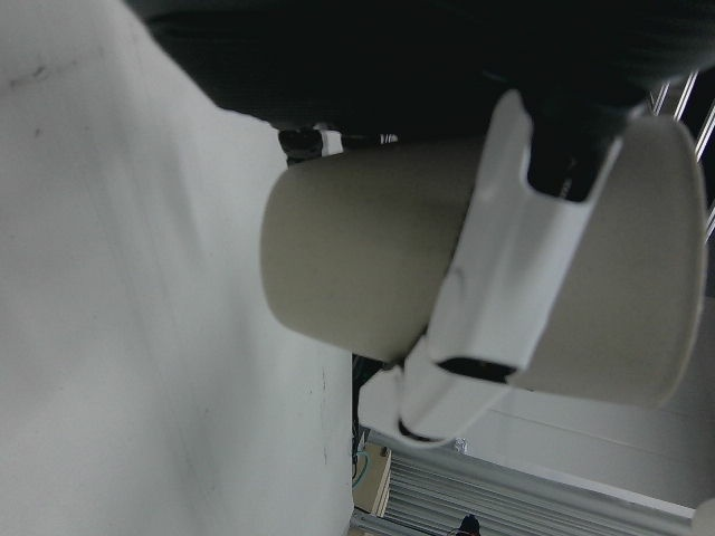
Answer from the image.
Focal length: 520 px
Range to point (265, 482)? Looks like 631 mm.
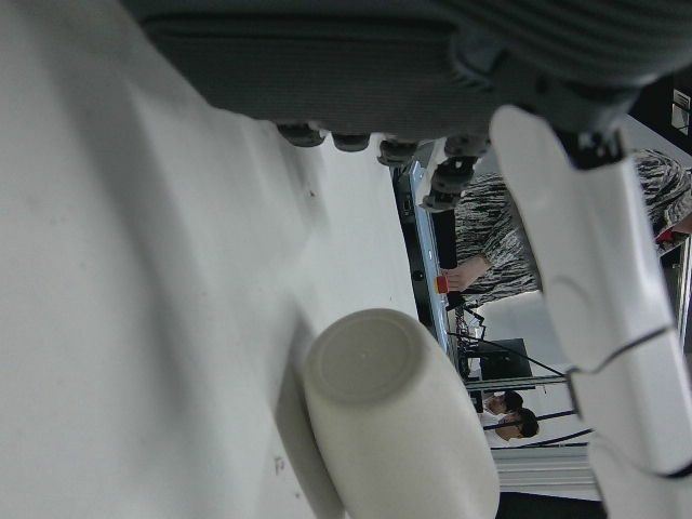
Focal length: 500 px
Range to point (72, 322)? Looks like 109 mm.
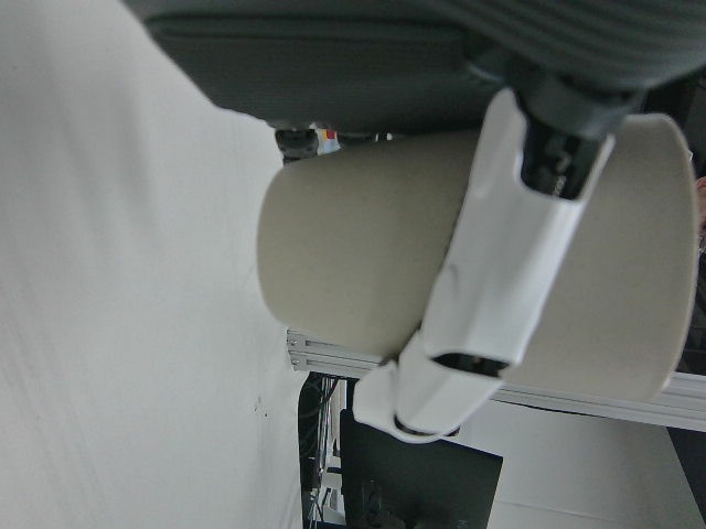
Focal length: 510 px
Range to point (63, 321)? Looks like 281 mm.
